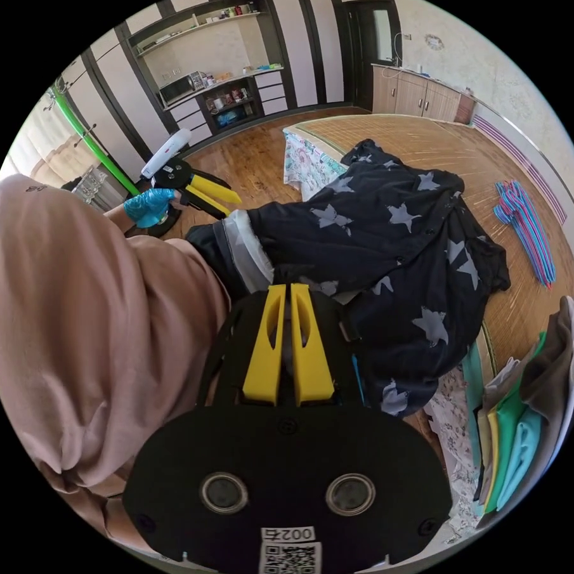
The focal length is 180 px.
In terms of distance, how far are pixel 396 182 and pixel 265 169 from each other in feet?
6.263

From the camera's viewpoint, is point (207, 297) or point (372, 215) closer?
point (207, 297)

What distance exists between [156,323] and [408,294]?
0.476 m

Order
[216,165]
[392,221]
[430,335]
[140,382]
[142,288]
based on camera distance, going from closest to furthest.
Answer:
[140,382], [142,288], [430,335], [392,221], [216,165]

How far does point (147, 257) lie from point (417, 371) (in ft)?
1.681

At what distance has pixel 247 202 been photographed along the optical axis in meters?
1.694

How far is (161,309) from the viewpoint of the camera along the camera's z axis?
0.210 meters

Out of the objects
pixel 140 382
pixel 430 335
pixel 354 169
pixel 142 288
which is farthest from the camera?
pixel 354 169

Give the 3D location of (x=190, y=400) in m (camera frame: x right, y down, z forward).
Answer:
(-0.131, 0.152, 0.190)

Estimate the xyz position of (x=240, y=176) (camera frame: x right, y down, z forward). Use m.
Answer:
(-0.579, -1.386, 1.938)

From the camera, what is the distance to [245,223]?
14.35 inches

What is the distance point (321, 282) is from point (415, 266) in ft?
0.864

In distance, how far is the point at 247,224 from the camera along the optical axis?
1.187 feet

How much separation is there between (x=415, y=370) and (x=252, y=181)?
220.8cm

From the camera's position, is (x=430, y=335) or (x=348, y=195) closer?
(x=430, y=335)

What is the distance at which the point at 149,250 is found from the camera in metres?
0.260

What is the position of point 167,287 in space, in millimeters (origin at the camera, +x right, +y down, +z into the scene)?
(-181, -1, 234)

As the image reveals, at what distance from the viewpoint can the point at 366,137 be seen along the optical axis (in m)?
0.684

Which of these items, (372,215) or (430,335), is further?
(372,215)

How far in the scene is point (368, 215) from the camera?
45.1 centimetres

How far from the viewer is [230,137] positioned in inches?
103.48

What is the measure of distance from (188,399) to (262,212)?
40.1 centimetres

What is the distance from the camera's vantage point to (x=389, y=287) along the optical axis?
1.158 feet
